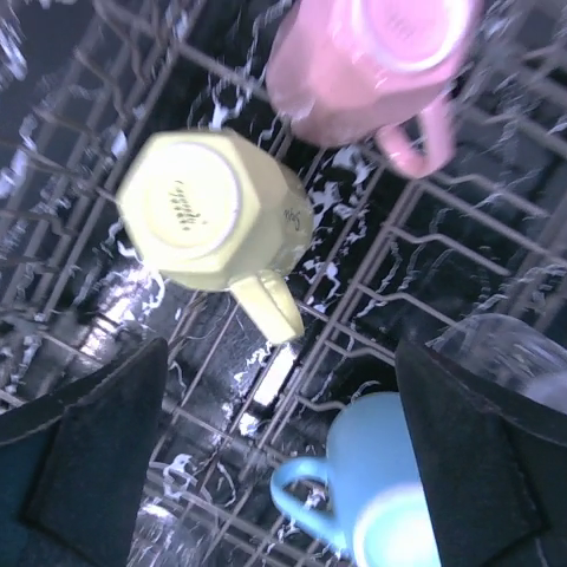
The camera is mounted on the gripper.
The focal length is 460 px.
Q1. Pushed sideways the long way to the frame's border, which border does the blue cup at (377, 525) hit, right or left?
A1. Left.

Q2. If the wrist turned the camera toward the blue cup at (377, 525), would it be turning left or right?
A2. Right.

